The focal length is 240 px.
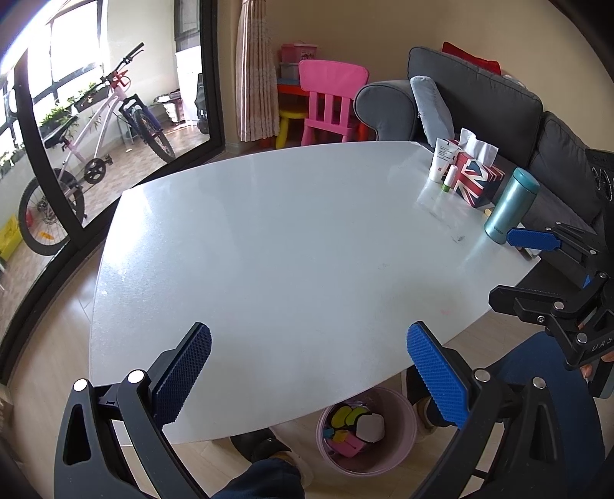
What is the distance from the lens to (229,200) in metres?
0.408

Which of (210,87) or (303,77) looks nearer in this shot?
(303,77)

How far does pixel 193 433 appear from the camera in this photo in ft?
0.574

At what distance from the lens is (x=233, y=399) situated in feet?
0.680

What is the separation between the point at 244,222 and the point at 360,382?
0.290m

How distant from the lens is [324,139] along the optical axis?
140.5 centimetres

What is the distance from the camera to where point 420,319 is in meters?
0.277

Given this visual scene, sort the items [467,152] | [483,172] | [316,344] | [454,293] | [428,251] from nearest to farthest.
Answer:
[316,344]
[454,293]
[428,251]
[483,172]
[467,152]

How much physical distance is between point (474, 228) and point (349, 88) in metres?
0.944

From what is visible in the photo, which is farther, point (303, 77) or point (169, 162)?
point (169, 162)

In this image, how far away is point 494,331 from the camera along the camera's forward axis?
28.24 inches

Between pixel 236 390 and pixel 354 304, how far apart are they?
17.3 centimetres

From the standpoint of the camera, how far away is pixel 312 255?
335 millimetres

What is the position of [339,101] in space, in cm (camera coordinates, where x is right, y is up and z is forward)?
(15.8, 84.5, 104.7)

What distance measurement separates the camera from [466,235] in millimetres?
388

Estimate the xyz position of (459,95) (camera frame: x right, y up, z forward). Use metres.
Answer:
(0.714, 0.786, 0.740)

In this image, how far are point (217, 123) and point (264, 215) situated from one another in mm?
1346

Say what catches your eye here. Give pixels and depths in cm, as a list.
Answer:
- table (288, 250): 34.0 cm
